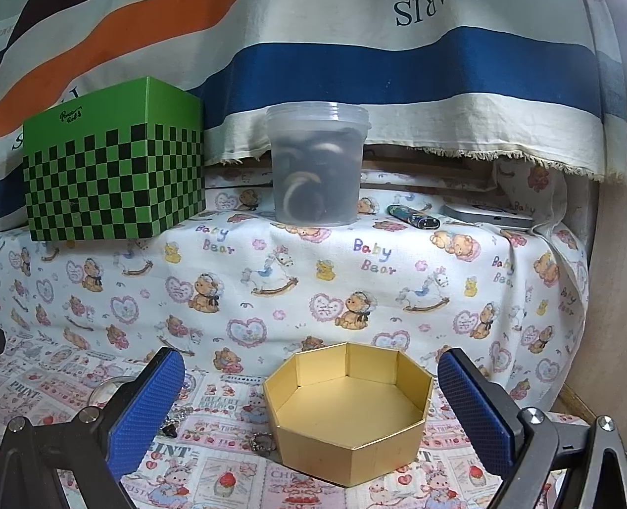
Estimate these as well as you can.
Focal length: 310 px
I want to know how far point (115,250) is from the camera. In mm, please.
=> Approx. 244 millimeters.
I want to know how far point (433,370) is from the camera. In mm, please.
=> Approx. 274 millimeters.
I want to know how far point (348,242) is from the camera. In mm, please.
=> Approx. 236 millimeters.
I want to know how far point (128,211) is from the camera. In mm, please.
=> Approx. 212 millimeters.
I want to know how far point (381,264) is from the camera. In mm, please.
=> Approx. 238 millimeters.
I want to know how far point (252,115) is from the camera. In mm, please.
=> Approx. 257 millimeters.
